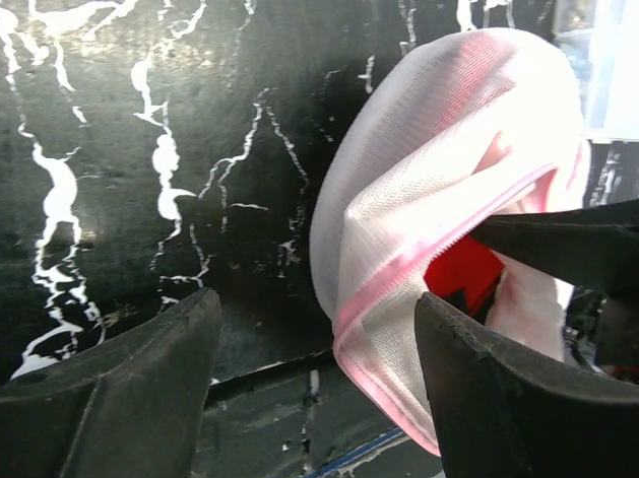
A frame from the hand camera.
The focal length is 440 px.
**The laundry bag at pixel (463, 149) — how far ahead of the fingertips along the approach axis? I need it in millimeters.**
25 millimeters forward.

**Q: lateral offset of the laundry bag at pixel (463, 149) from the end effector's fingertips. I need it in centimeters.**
4.5 centimeters to the right, more or less.

